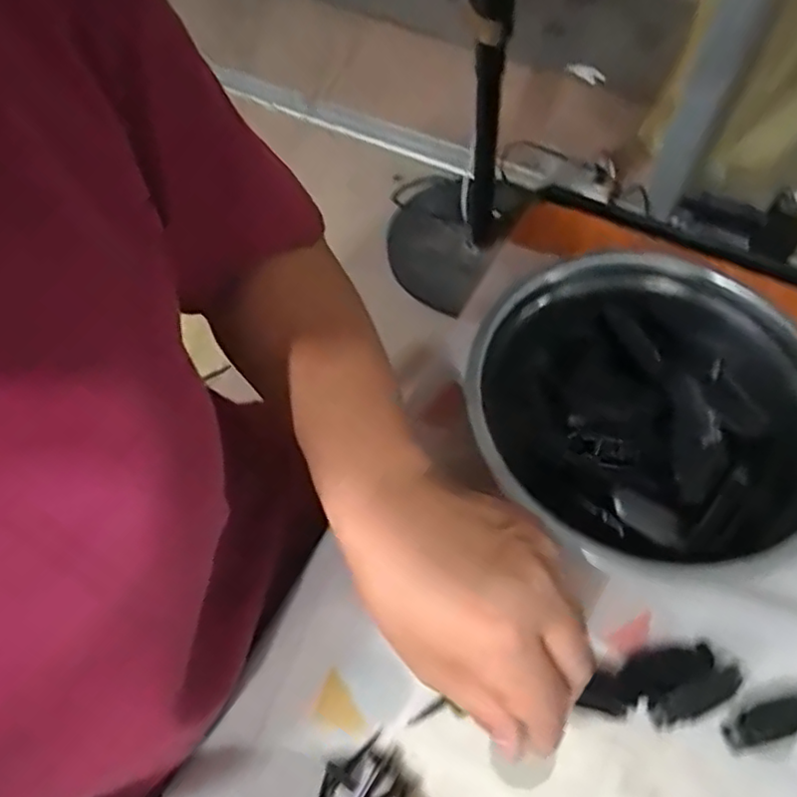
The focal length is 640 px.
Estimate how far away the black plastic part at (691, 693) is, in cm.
32.1
